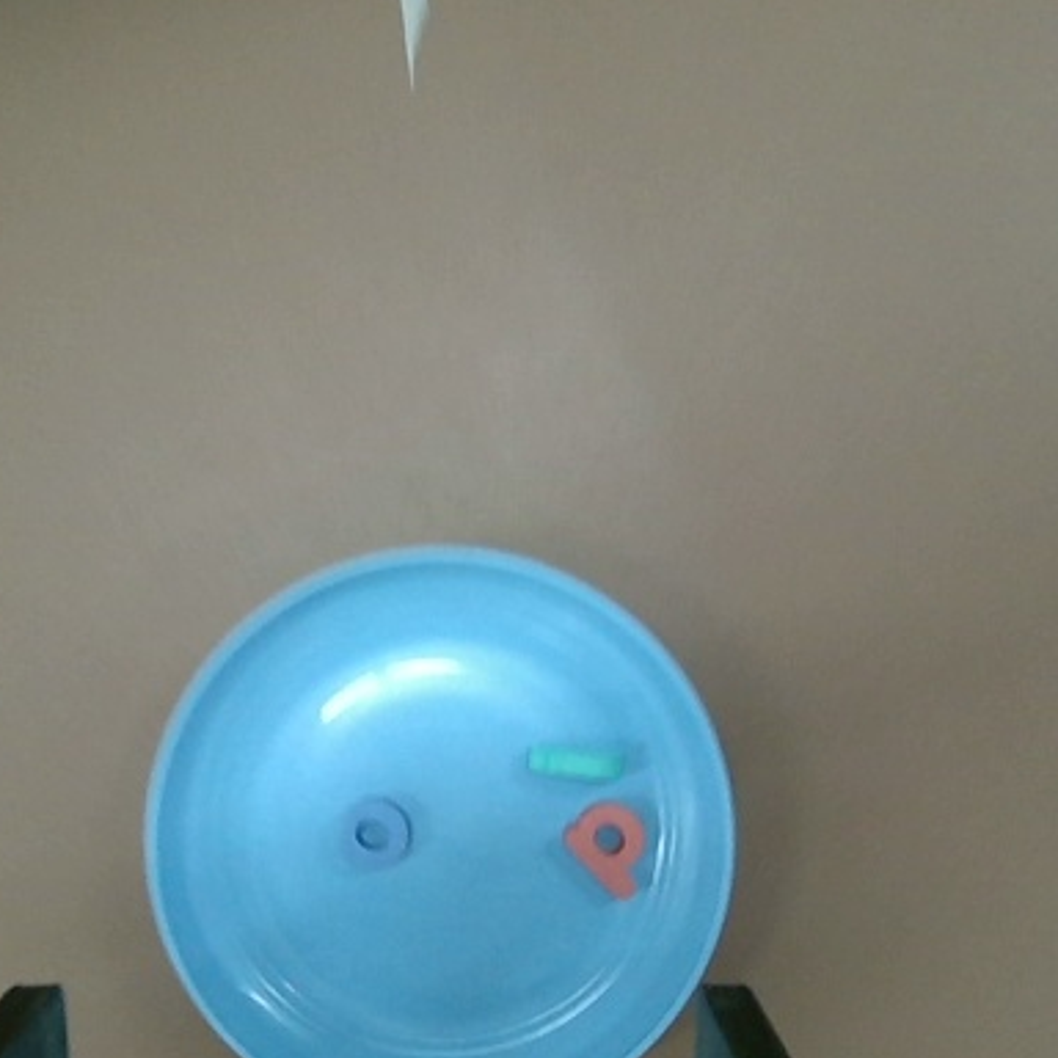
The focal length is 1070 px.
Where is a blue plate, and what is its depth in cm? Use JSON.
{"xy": [439, 833], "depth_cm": 38.0}
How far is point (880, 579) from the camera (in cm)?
38.5
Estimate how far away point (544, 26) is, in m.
0.384
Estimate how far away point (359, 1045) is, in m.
0.372
